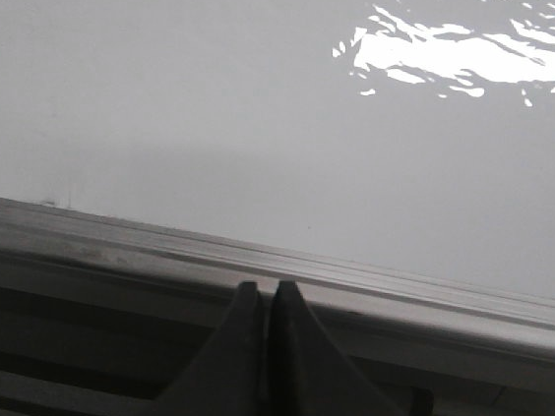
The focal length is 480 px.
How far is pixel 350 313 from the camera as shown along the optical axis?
17.1 centimetres

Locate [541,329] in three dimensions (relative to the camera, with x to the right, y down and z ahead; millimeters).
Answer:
(91, 42, 173)

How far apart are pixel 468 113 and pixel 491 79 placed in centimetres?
1.6

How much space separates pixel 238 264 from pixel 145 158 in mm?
55

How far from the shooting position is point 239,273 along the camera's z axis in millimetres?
173

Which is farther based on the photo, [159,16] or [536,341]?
[159,16]

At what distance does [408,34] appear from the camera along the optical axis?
0.19m

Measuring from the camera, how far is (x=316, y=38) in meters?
0.19

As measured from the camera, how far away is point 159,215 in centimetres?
18.7

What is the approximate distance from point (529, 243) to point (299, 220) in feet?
0.28

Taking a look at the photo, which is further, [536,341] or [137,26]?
[137,26]

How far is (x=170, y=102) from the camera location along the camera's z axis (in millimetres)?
190

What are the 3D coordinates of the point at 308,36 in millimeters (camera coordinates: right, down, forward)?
(12, -68, 191)

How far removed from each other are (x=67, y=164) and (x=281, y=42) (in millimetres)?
97

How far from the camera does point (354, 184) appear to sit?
185mm

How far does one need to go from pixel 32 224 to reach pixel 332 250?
11.1 centimetres

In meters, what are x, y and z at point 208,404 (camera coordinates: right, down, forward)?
(-0.009, 0.027, 0.068)

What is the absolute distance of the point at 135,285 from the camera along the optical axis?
0.565ft

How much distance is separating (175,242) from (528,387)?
135 mm

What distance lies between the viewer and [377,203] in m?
0.18
